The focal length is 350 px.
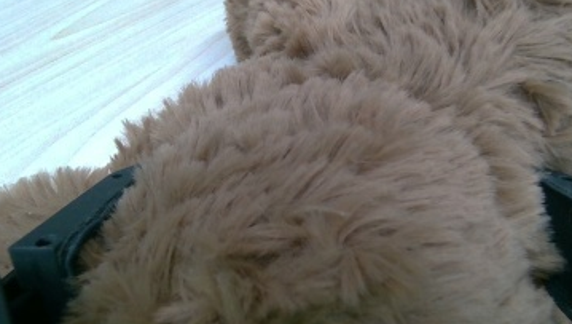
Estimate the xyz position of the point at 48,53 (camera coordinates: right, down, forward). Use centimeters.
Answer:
(-13.0, -6.0, 19.4)

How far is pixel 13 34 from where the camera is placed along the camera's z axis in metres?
0.199

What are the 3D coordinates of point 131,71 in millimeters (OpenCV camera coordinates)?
(-84, -49, 191)

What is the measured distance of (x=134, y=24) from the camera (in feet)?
0.673

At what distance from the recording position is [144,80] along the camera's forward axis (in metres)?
0.189

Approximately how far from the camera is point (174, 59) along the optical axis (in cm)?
19.5

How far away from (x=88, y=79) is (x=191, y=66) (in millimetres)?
54

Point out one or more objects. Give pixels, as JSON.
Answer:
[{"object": "thick furry limb", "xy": [325, 232]}]

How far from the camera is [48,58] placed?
19.3cm

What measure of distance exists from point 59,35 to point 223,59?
9.4cm

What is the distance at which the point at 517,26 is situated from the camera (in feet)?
0.287

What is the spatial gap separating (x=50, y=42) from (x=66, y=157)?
0.076 metres

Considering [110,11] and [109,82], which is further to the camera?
[110,11]

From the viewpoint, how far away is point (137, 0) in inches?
8.40

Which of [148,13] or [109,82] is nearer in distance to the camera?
[109,82]

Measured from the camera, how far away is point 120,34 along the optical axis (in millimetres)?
201

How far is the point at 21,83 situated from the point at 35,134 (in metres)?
0.034
